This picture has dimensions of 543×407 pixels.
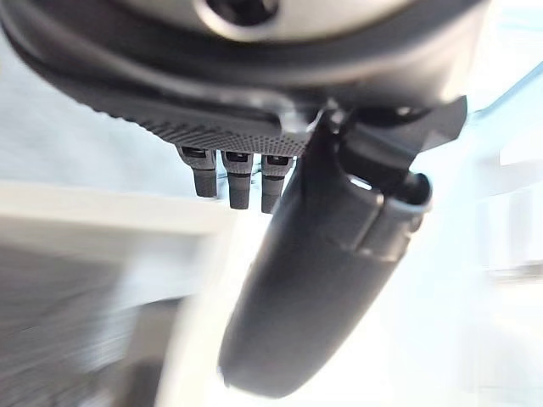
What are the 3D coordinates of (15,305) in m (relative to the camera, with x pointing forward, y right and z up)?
(0.112, -0.119, -0.041)

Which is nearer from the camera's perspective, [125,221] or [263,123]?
[263,123]

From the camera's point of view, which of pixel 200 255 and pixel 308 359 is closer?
pixel 308 359

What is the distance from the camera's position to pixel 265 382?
0.263 feet

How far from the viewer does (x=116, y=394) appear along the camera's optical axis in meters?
0.152

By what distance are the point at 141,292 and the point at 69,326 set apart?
0.032 metres

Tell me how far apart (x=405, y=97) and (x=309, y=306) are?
0.051 meters

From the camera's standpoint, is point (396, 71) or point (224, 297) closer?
point (396, 71)

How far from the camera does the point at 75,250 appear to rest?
134 mm

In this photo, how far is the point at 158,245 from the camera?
138mm

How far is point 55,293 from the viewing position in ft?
0.402

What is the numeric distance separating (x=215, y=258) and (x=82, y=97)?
0.348 ft

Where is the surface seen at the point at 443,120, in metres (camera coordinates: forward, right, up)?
(0.052, 0.032, 0.019)

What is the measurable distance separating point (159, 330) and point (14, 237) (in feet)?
0.276

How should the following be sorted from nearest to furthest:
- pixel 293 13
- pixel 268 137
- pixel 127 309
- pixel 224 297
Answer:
pixel 293 13 → pixel 268 137 → pixel 127 309 → pixel 224 297

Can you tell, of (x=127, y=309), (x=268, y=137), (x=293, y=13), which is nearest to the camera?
(x=293, y=13)

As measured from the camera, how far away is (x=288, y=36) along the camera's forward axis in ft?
0.132

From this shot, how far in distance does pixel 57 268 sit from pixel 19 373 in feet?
0.210

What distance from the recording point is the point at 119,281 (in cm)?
13.4

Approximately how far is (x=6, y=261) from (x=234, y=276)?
0.368 ft

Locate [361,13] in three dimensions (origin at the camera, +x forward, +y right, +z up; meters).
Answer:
(0.041, 0.012, 0.032)

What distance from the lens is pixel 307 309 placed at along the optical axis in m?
0.065

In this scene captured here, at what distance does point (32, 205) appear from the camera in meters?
0.124
